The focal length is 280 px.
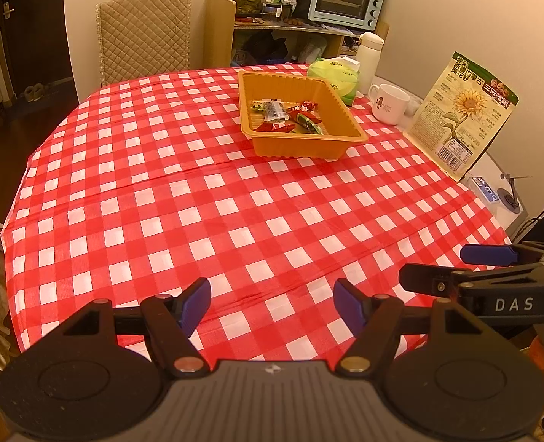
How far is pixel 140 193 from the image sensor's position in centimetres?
38.8

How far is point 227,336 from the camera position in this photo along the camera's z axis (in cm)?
28.9

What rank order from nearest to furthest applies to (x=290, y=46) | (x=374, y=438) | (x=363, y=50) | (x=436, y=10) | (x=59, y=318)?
(x=374, y=438), (x=59, y=318), (x=363, y=50), (x=436, y=10), (x=290, y=46)

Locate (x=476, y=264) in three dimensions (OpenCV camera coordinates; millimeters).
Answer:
(191, 42, 213)

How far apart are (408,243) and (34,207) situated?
0.611m

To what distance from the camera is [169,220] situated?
1.233ft

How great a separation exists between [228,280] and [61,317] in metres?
0.220

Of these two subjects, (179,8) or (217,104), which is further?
(179,8)

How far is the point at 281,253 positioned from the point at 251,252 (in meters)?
0.039

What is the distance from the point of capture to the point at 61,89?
203.8cm

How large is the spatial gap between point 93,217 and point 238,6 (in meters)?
1.275

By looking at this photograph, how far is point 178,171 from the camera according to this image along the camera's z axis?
0.429m

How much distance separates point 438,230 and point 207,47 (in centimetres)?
140.2

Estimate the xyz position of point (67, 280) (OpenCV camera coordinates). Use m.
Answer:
(-0.262, 0.079, 0.290)

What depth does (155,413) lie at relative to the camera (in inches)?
1.68

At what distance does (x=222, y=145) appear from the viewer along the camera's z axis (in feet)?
1.634

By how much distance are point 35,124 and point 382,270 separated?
107.11 inches

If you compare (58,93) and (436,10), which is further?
(58,93)

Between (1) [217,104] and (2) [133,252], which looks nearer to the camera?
(2) [133,252]

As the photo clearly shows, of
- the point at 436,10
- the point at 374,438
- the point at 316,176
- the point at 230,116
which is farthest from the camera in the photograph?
the point at 436,10

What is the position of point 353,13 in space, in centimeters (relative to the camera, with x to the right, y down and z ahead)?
(44.0, -111.5, 118.6)

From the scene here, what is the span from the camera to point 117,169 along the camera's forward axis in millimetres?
424

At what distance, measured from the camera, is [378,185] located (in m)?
0.491
